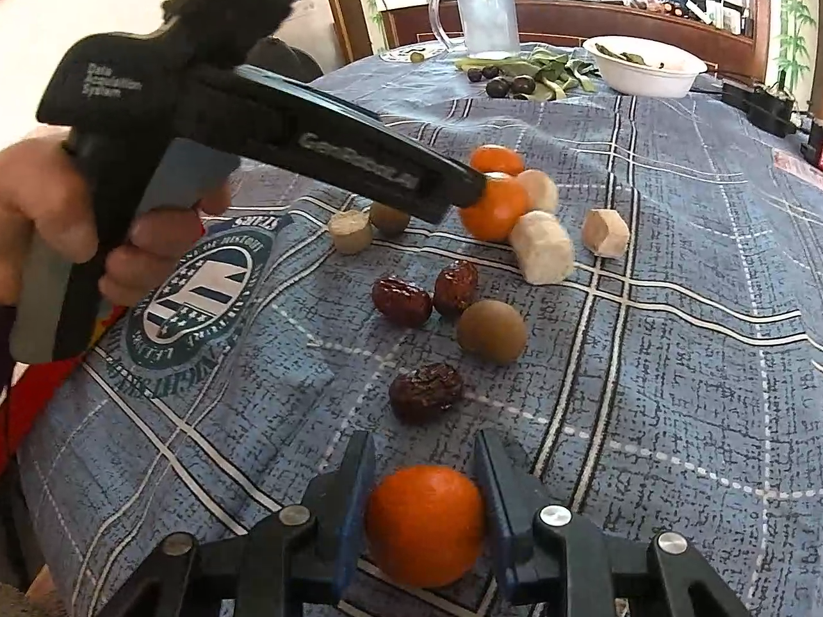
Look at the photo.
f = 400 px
### After flipping this image so top swaps with bottom, is the blue plaid cloth at 715,332 on the right or left?
A. left
B. right
B

### Gust hitting the round emblem on its outward-facing side: would it move left or right in the photo?
A. right
B. left
A

### If the round emblem were stacked directly on top of the brown kiwi, which way would the round emblem have to shift sideways in the image: right or left?
A. right
B. left
A

### Would the left arm have the shorter reach to the blue plaid cloth at 715,332, if arms stood at the photo's left and right edges?
A. yes
B. no
B

